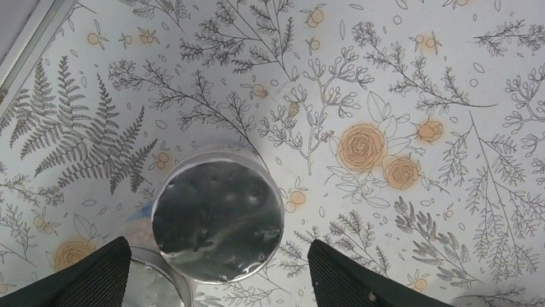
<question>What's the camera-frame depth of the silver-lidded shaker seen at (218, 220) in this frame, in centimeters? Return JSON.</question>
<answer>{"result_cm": 14.6}</answer>
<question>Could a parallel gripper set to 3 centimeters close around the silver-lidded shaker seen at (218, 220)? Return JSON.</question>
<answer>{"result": false}</answer>
